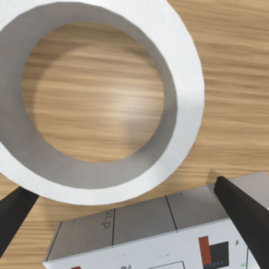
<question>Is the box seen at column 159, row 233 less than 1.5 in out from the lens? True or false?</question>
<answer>False</answer>
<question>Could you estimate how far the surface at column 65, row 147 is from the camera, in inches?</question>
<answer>3.7</answer>
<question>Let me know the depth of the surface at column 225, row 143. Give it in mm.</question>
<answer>101</answer>
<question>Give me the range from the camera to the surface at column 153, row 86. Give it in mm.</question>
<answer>83</answer>
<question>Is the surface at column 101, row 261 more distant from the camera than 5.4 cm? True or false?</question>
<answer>True</answer>
